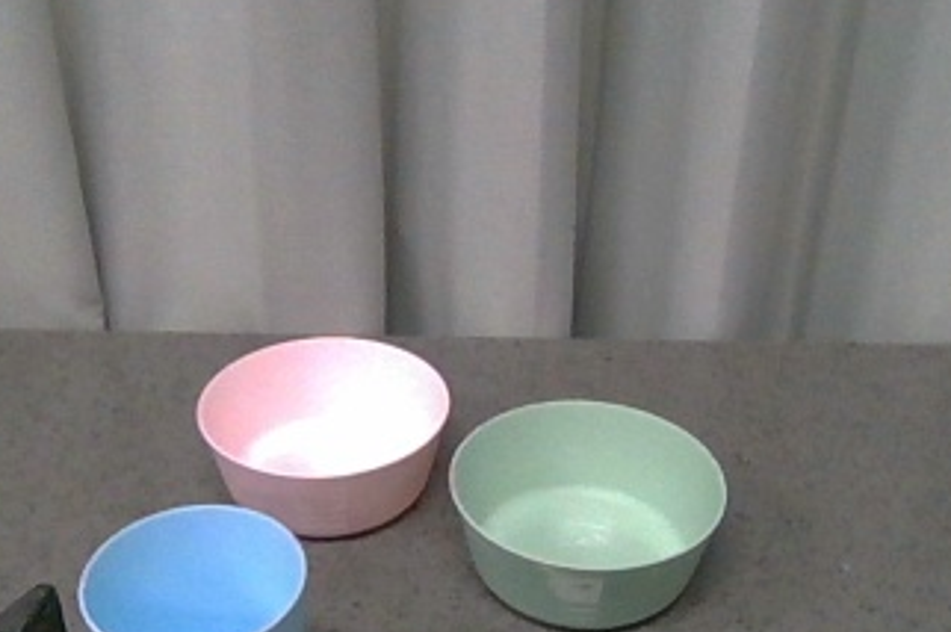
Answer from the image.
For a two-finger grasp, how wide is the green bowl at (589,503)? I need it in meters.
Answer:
0.112 metres
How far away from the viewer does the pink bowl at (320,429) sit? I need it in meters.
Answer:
0.608 metres
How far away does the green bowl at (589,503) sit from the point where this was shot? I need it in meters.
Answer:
0.555 metres
